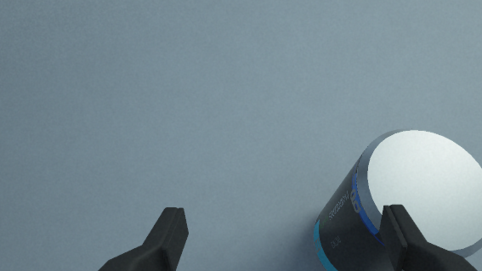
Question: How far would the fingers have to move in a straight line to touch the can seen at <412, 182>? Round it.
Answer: 3 inches

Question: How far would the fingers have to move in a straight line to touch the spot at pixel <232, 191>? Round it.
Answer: 5 inches

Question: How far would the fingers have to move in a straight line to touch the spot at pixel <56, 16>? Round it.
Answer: 13 inches

